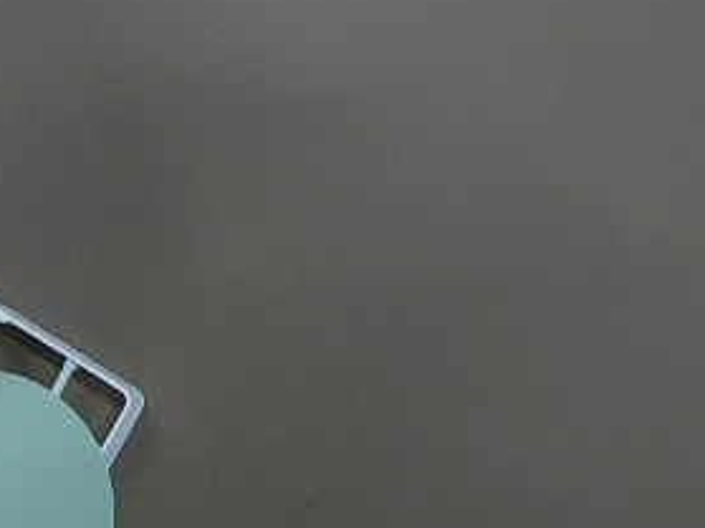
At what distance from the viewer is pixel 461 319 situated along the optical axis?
392mm

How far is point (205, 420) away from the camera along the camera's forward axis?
41.2 centimetres

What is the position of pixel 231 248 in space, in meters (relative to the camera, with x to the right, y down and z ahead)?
(-0.043, -0.005, 0.416)

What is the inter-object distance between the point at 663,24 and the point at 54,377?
247 millimetres

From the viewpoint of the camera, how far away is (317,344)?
404 mm

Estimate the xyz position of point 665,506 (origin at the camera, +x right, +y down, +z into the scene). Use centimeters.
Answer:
(9.9, 7.6, 37.0)

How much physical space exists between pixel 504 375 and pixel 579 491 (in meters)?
0.044

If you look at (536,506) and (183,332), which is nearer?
(536,506)

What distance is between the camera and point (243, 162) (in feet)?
1.367

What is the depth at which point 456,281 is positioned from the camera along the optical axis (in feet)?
1.291

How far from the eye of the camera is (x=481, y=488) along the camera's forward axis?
1.265 ft

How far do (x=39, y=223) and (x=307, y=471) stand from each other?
0.137 metres

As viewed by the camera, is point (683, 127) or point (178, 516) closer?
point (683, 127)

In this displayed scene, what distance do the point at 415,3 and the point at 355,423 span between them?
0.145 m

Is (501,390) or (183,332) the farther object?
(183,332)

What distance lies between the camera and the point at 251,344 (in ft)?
1.347

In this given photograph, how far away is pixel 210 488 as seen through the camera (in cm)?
41.0

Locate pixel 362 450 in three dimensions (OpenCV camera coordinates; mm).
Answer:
(3, 63, 397)

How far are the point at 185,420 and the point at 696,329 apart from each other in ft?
0.578

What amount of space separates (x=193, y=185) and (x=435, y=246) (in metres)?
0.091

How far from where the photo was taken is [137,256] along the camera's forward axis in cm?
42.5
